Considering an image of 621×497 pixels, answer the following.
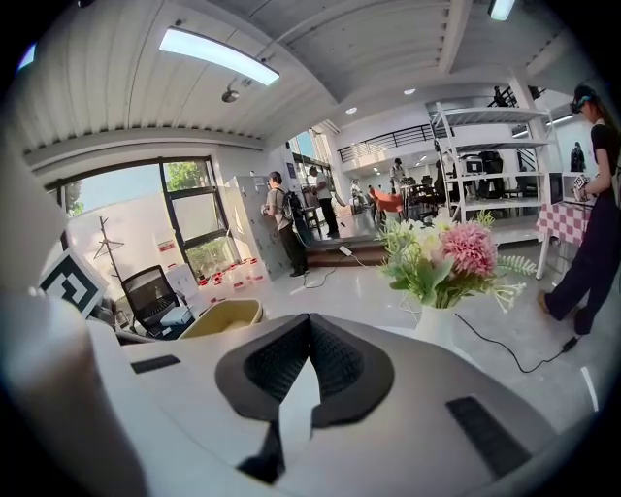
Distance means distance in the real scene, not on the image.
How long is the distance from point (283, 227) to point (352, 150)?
4063 millimetres

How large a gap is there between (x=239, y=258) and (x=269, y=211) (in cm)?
120.5

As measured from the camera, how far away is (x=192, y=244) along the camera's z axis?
1996mm

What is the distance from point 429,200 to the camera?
2300mm

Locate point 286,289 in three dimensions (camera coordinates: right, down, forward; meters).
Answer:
(-0.370, 0.636, 2.033)

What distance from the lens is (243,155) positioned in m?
2.560

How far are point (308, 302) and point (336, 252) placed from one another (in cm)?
117.9

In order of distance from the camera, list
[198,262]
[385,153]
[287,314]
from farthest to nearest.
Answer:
[385,153] → [198,262] → [287,314]

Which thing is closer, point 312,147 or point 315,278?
point 315,278

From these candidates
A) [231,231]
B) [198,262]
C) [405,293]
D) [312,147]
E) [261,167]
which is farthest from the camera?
[312,147]

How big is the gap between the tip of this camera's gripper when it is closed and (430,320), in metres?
0.174

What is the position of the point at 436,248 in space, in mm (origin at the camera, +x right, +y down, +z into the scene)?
(136, 4, 134)

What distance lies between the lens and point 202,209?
219.3 cm

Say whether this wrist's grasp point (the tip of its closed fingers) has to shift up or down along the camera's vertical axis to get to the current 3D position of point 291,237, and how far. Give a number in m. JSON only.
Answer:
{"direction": "up", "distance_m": 0.179}

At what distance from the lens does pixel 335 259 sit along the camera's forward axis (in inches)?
93.84

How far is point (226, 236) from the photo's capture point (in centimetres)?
256.2

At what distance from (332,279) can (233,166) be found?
8.780 ft

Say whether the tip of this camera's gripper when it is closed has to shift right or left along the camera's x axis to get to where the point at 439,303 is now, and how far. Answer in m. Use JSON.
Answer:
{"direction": "right", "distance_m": 0.165}

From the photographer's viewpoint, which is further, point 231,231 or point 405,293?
point 231,231

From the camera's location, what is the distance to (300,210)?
227.0cm

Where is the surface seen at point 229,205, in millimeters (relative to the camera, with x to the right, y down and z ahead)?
(-1436, -695, 2291)

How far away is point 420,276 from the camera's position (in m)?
0.145

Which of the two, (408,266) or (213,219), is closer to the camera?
(408,266)

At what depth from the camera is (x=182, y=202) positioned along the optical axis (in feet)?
6.205

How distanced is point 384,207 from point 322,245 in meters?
1.554

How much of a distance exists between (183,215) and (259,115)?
2.136 metres

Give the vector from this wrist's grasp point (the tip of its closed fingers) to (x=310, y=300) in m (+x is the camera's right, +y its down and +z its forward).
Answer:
(-0.011, 0.596, 1.556)
